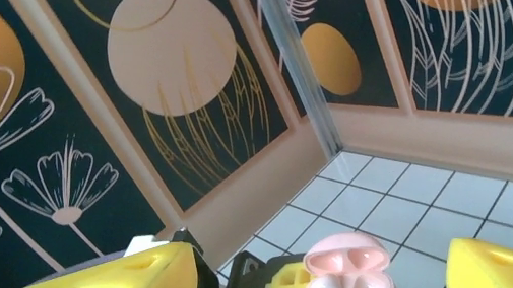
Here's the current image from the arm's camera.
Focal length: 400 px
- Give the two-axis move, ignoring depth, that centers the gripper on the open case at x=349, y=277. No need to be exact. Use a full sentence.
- Getting the TCP in line with the open case at x=349, y=277 takes 0.02 m right and 0.10 m down.
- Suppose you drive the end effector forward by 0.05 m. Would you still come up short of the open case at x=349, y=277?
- yes
